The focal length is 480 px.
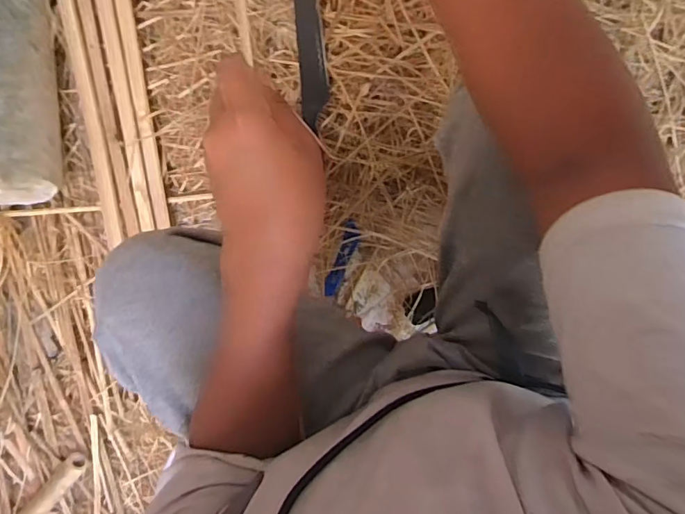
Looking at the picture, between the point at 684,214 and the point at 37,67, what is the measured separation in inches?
35.70

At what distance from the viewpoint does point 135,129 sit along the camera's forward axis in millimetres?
805

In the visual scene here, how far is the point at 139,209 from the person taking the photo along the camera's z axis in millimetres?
824

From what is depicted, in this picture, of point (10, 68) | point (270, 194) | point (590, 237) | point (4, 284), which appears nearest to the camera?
point (590, 237)

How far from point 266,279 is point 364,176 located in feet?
1.618

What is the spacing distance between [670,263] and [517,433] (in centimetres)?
11.3

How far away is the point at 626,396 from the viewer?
0.660ft

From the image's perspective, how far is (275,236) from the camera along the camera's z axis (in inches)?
11.98

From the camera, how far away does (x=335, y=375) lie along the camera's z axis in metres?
0.493

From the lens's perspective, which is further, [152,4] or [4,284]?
[4,284]

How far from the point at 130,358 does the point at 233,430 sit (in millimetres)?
110

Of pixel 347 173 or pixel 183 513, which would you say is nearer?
pixel 183 513

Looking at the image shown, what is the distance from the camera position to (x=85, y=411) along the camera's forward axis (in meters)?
0.885

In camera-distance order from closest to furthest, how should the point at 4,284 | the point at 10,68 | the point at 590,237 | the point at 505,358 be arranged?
the point at 590,237 < the point at 505,358 < the point at 10,68 < the point at 4,284

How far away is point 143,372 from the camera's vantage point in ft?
1.352

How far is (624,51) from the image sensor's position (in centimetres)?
65.9

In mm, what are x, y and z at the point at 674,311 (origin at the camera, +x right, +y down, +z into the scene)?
(146, 24, 209)

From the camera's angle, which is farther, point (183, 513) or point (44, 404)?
point (44, 404)

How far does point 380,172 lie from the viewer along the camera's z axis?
777mm

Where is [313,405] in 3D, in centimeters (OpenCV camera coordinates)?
(-2.8, 14.3, 45.9)

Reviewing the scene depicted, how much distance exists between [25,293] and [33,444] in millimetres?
291

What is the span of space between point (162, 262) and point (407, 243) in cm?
46.5

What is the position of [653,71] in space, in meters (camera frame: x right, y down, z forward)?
(0.441, -0.264, 0.677)
